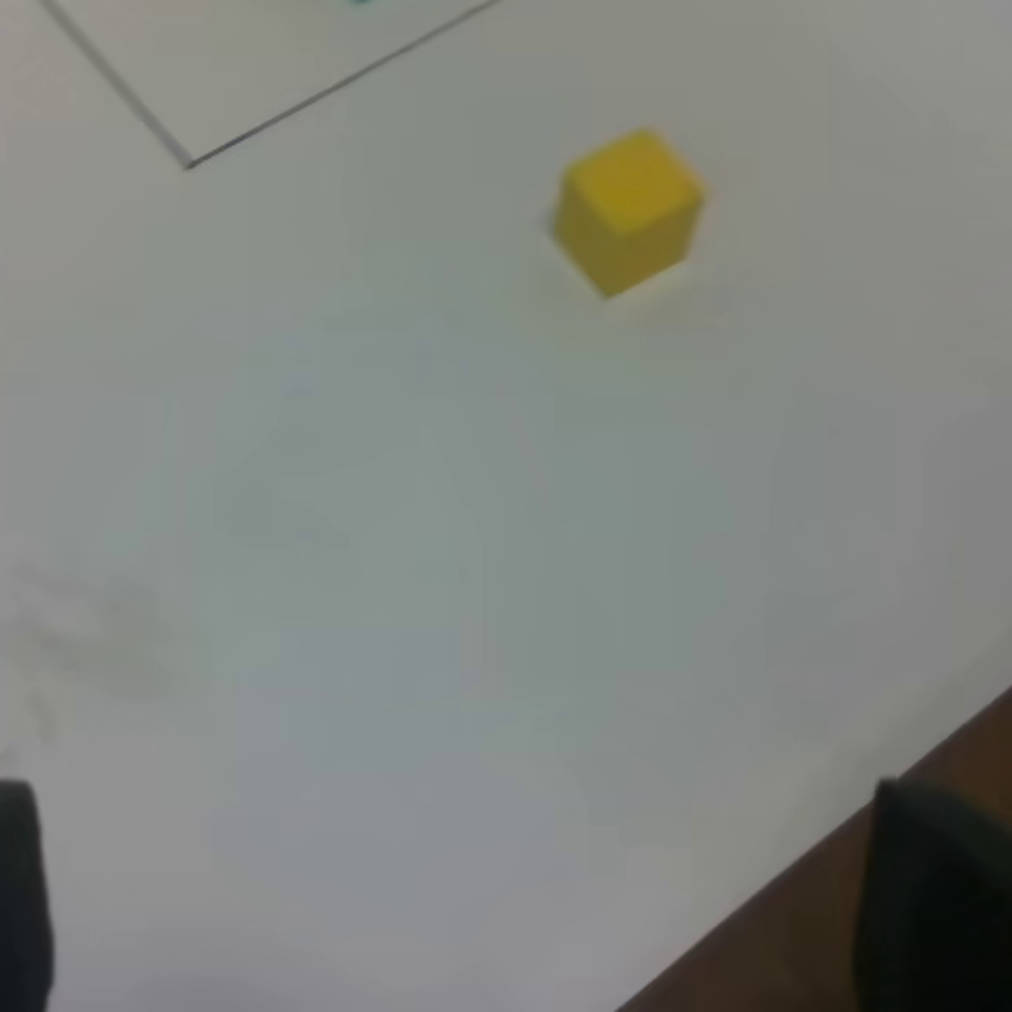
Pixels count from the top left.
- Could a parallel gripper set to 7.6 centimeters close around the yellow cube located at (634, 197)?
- Yep
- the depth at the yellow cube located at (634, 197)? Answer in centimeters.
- 48.9 centimeters
